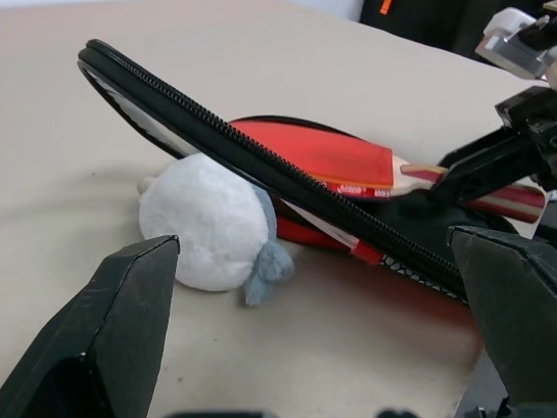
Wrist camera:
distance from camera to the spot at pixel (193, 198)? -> 18 centimeters
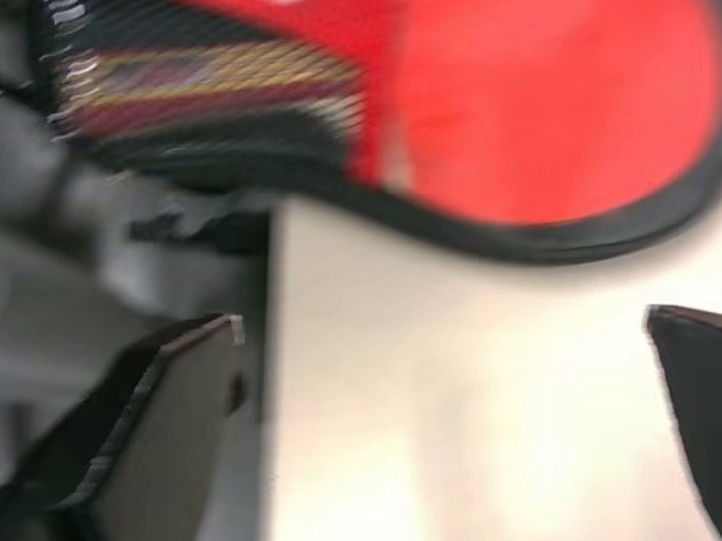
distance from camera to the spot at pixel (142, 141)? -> 20 centimeters
